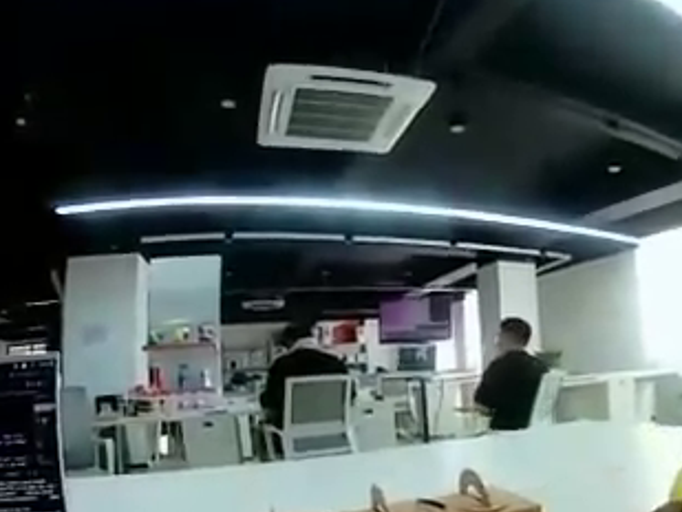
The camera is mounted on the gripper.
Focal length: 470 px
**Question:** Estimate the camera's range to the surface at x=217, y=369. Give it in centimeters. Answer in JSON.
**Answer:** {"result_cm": 396}

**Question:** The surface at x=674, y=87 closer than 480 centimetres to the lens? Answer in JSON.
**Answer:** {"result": true}

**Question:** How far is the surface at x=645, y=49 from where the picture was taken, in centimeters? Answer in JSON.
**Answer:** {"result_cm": 234}

